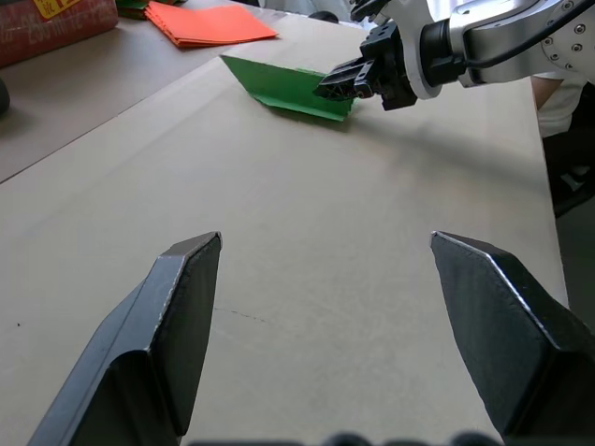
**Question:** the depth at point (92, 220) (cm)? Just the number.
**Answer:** 24.7

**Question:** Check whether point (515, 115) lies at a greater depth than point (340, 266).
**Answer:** yes

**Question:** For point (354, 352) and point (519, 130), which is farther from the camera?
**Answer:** point (519, 130)

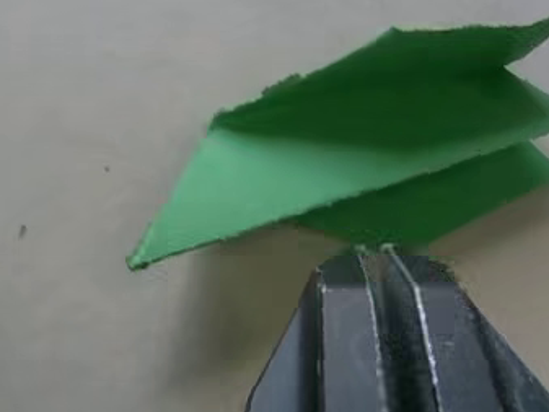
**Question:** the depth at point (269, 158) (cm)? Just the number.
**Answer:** 15.6

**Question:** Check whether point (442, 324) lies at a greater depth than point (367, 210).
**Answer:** no

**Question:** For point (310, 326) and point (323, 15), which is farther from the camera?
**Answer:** point (323, 15)

